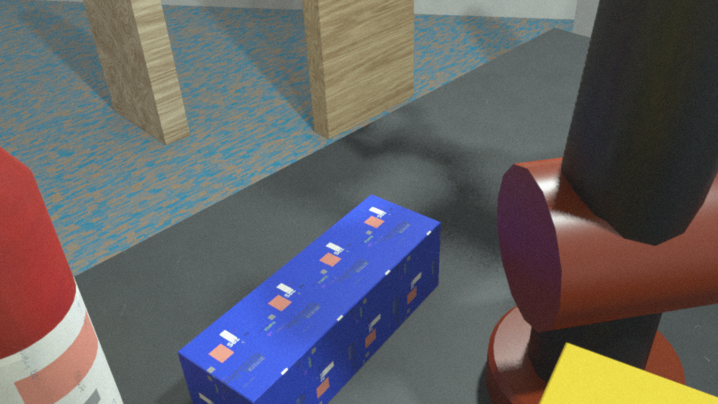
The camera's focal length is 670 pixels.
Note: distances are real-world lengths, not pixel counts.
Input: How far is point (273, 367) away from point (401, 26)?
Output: Just about 211.6 centimeters.
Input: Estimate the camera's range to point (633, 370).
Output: 27.4 centimeters, roughly.
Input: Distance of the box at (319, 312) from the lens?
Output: Depth: 49.5 centimeters.
